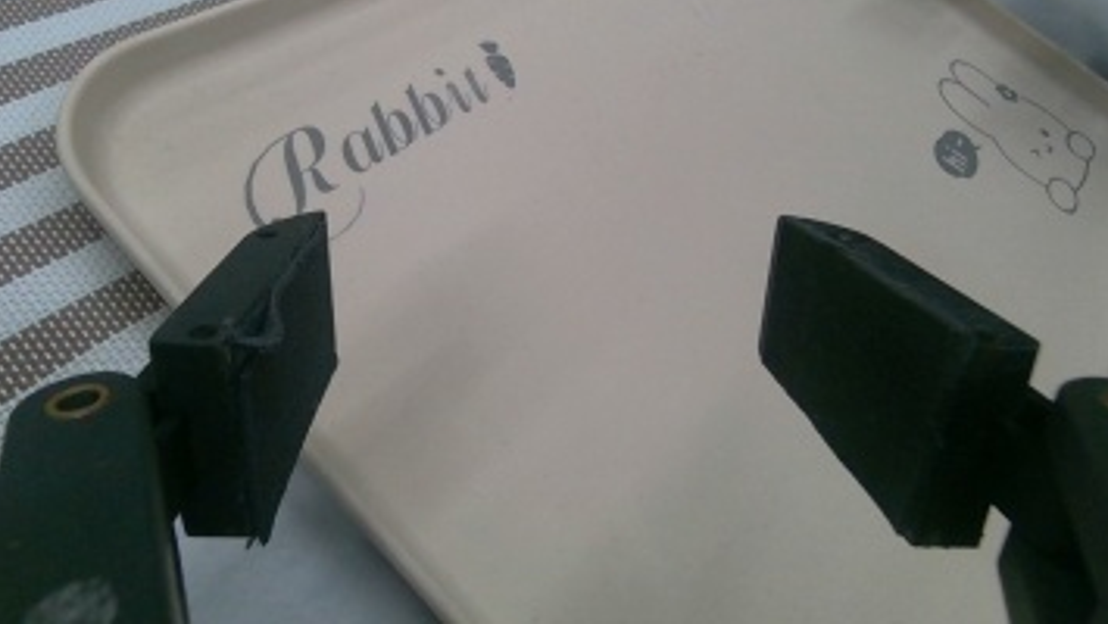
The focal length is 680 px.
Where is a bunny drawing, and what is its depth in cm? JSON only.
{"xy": [1022, 135], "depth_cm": 29.0}
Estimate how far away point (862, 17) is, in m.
0.31
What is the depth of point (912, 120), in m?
0.27
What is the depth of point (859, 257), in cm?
8.5
